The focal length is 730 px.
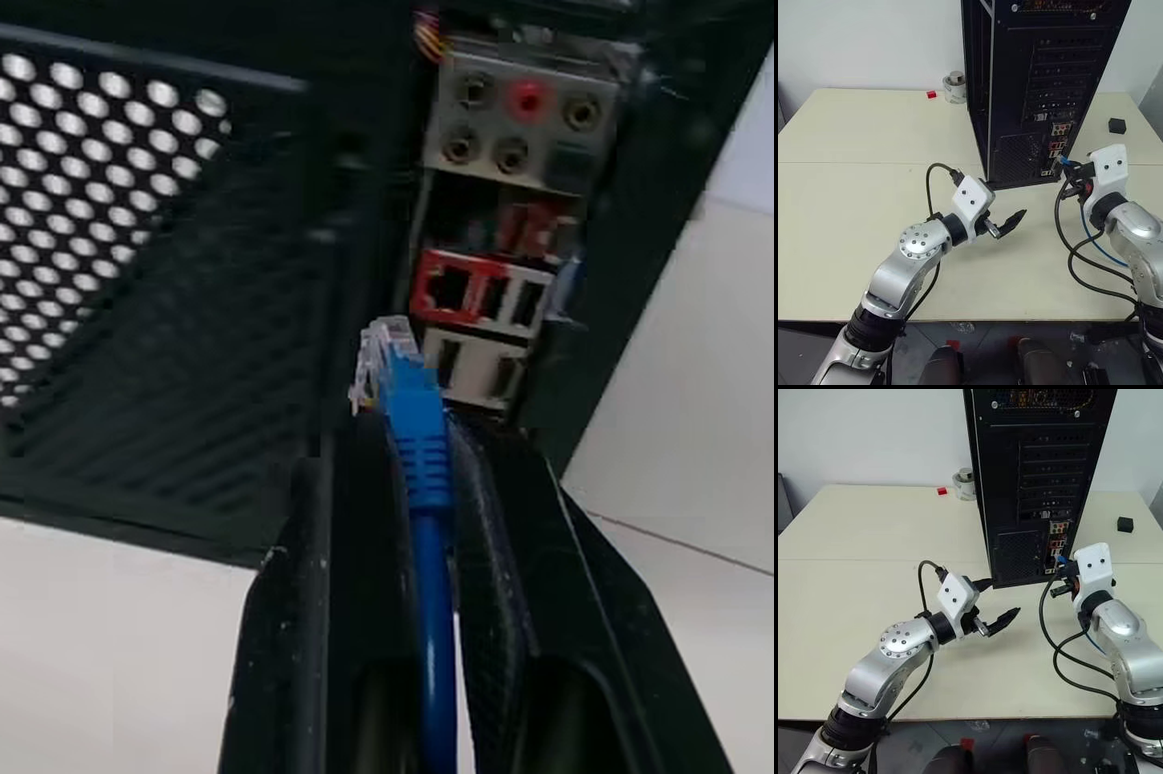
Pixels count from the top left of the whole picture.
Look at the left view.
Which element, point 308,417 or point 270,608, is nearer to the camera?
point 270,608

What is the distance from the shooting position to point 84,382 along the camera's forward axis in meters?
0.21

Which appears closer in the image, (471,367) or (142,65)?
(142,65)

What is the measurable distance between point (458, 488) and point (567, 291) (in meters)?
0.12

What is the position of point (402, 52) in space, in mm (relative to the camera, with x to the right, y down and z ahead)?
(3, -69, 149)

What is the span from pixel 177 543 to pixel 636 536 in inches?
6.96

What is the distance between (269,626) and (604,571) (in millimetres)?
31

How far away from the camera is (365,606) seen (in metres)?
0.06

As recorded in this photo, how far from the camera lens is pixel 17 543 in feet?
0.80

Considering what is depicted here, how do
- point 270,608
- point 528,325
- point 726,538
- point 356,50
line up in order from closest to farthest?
point 270,608
point 356,50
point 528,325
point 726,538

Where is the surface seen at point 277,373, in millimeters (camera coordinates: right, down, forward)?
(-31, -4, 203)

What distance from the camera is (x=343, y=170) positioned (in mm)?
166

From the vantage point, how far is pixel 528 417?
0.687 feet

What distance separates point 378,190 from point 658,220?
0.06 metres

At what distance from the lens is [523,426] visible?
0.695 feet

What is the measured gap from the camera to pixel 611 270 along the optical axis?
0.586 feet

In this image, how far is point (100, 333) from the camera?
0.20 m
